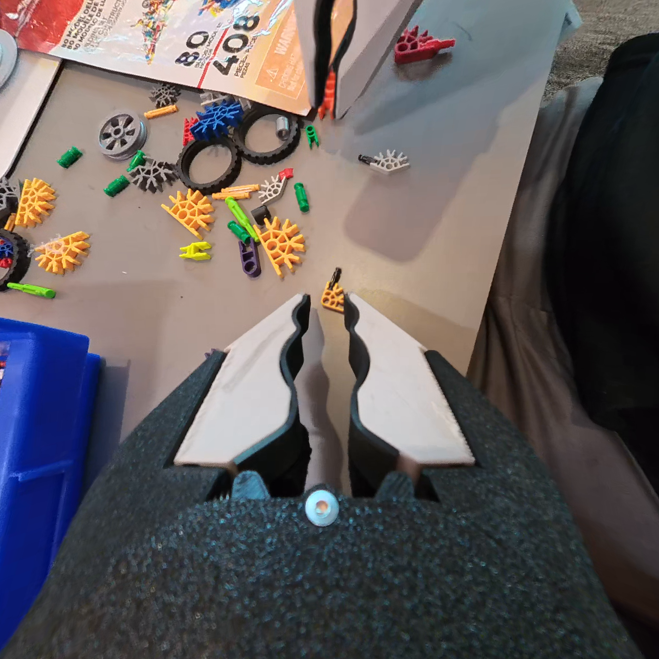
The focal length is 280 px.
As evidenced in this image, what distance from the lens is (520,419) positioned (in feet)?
0.706

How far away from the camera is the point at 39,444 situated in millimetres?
128

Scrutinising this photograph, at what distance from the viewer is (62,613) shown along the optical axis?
0.043 meters

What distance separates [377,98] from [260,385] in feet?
0.650

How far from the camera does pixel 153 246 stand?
7.45 inches

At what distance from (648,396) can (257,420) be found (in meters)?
0.211

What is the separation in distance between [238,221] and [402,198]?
4.00 inches

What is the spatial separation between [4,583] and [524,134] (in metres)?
0.322

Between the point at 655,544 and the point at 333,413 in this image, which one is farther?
the point at 655,544

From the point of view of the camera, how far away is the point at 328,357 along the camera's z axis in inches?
5.92

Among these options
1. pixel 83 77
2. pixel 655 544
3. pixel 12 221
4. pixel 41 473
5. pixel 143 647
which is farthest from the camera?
pixel 83 77

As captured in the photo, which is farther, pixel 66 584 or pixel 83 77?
pixel 83 77

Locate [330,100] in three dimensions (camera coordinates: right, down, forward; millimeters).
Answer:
(1, -146, 181)

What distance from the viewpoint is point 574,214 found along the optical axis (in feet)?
0.636

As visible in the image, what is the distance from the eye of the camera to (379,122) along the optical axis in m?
0.176

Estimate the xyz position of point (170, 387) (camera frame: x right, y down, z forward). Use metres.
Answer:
(-0.094, 0.034, 0.168)

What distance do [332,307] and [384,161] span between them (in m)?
0.093

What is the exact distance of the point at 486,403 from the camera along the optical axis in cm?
7.7

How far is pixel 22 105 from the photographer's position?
23.2 cm

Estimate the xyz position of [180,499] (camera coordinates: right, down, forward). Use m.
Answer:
(-0.029, 0.033, 0.056)

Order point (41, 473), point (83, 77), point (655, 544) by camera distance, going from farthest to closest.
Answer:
1. point (83, 77)
2. point (655, 544)
3. point (41, 473)

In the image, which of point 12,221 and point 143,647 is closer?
point 143,647

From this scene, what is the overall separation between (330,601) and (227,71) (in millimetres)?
269
